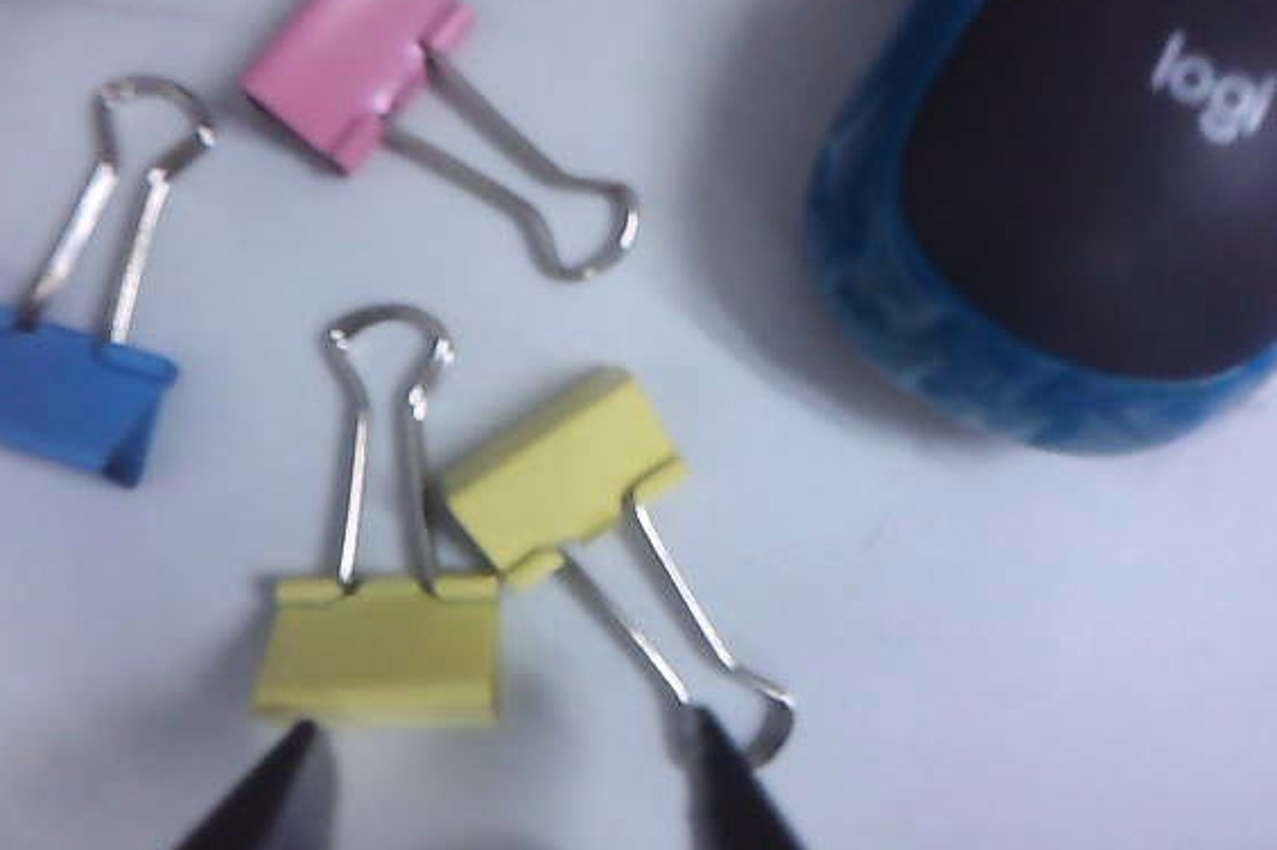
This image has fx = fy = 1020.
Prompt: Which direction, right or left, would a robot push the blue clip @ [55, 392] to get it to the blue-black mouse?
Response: right

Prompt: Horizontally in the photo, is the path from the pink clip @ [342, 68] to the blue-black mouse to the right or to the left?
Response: right

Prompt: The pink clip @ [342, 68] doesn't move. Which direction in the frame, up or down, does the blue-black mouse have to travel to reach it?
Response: up

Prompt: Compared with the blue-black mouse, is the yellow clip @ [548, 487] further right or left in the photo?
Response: left

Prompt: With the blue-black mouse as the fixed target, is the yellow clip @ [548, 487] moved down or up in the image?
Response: up

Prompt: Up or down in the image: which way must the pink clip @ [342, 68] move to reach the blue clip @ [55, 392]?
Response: down

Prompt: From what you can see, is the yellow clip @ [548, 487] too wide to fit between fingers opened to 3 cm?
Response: no

